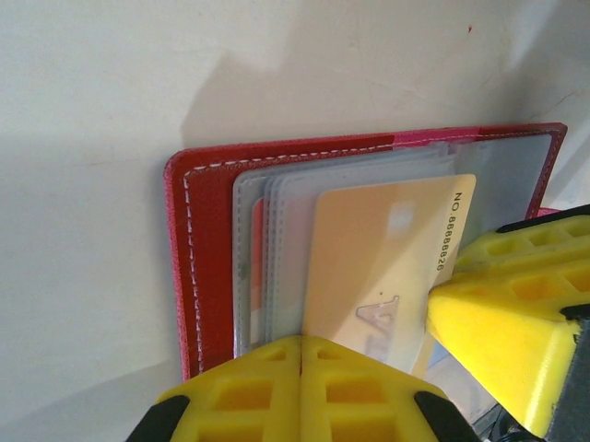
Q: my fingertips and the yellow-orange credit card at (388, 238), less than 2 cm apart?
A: No
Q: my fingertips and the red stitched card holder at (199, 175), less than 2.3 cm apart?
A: No
